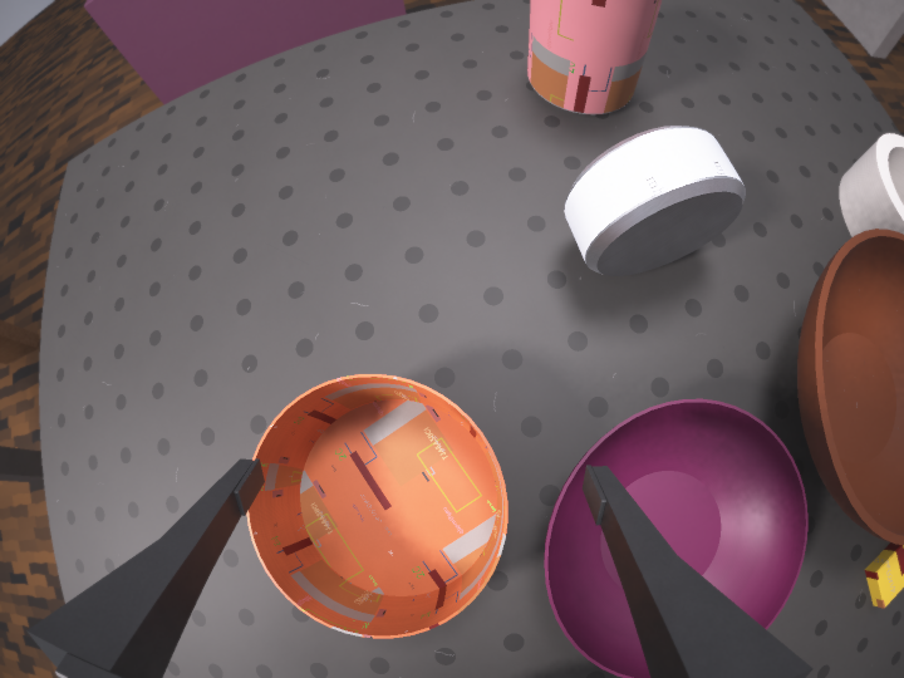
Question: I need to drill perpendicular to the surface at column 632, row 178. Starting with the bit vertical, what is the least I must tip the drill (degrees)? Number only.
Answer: 34

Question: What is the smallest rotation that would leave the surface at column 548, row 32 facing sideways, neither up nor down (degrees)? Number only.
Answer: 0

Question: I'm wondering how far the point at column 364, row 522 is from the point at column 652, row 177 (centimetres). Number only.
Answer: 20.0

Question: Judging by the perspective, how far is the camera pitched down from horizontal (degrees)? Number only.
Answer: 74

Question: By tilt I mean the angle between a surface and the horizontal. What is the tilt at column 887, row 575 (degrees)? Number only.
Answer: 0

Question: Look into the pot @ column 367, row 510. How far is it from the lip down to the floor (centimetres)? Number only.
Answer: 4.9

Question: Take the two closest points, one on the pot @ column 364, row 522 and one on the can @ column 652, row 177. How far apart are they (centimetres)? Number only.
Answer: 8.7

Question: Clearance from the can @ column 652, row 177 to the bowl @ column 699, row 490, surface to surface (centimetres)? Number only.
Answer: 6.7

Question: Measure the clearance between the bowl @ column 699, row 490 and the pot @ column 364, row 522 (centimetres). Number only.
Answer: 1.7

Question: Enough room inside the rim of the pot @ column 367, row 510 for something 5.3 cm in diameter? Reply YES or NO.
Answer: YES

